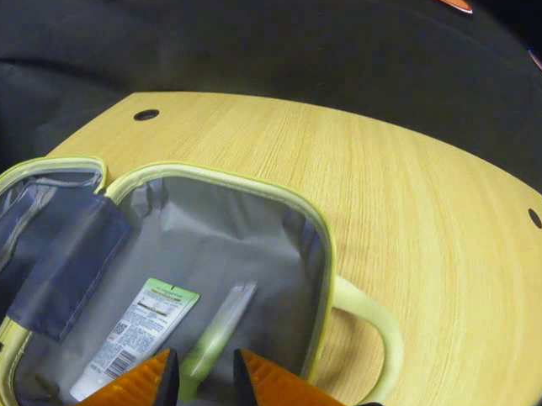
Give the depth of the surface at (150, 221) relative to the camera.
About 28.4 centimetres
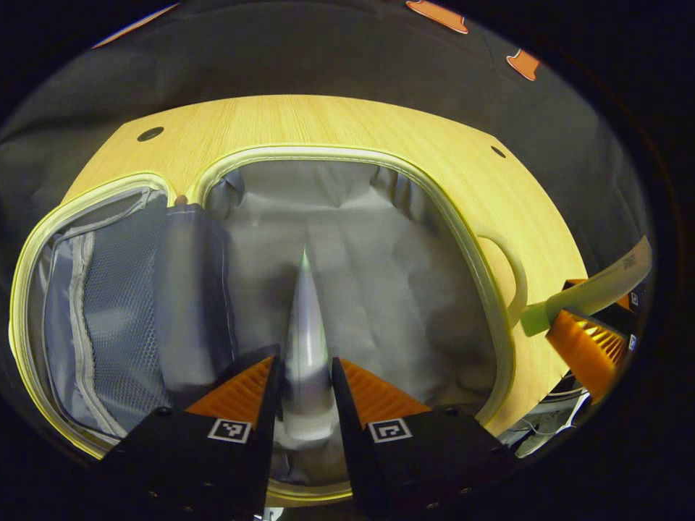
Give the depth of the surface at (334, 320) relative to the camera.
About 18.7 centimetres
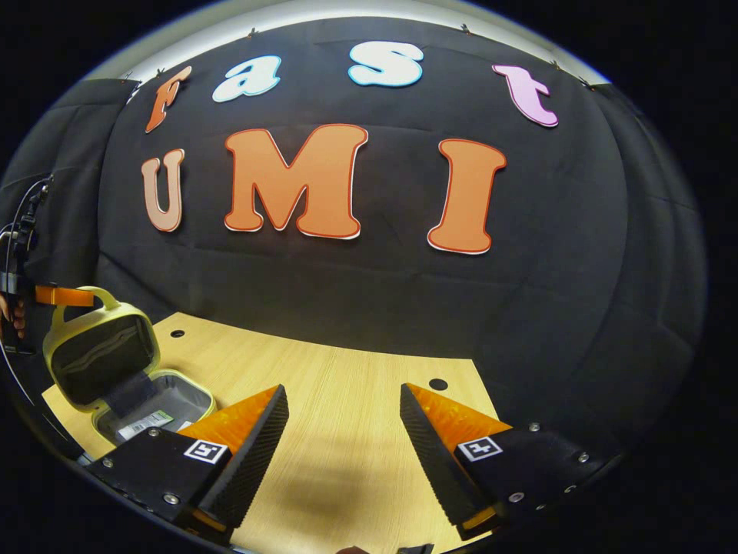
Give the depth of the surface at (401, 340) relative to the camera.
About 66.0 centimetres
